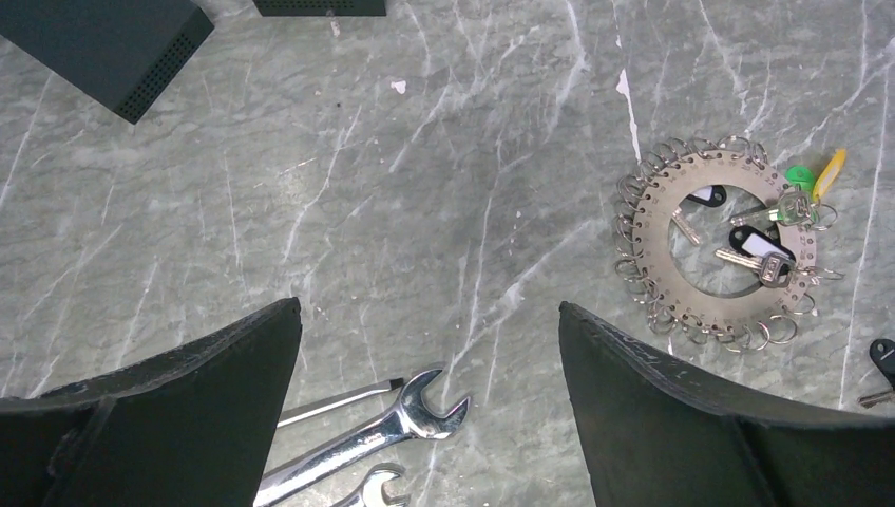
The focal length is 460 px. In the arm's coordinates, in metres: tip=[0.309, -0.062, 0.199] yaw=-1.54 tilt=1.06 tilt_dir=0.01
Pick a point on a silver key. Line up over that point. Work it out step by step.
Silver key: at (679, 219)
Spot straight below the gripper: (426, 325)
Gap right in the picture ~ 0.192 m
Gap up in the picture ~ 0.083 m
Picture right, in the arm's axes = (cos(yaw), sin(yaw)) = (cos(-1.54), sin(-1.54)) = (0.031, -1.000)
Picture up, in the arm's axes = (-sin(yaw), cos(yaw)) = (1.000, 0.031)
Move = gap right * picture right + gap up * picture up = 0.192 * (0.031, -1.000) + 0.083 * (1.000, 0.031) = (0.089, -0.189) m
Target = tip + move = (0.309, -0.062) + (0.089, -0.189) = (0.398, -0.251) m
Length of the move = sqrt(0.089**2 + (-0.189)**2) = 0.209 m
Lined up before moving (within 0.02 m)? 0.209 >= 0.02, so no
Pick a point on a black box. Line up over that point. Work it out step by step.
Black box: at (119, 44)
Spot straight below the gripper: (426, 325)
Gap right in the picture ~ -0.227 m
Gap up in the picture ~ 0.197 m
Picture right, in the arm's axes = (cos(yaw), sin(yaw)) = (cos(-1.54), sin(-1.54)) = (0.031, -1.000)
Picture up, in the arm's axes = (-sin(yaw), cos(yaw)) = (1.000, 0.031)
Move = gap right * picture right + gap up * picture up = -0.227 * (0.031, -1.000) + 0.197 * (1.000, 0.031) = (0.190, 0.233) m
Target = tip + move = (0.309, -0.062) + (0.190, 0.233) = (0.499, 0.171) m
Length of the move = sqrt(0.190**2 + 0.233**2) = 0.301 m
Lined up before moving (within 0.02 m)? 0.301 >= 0.02, so no
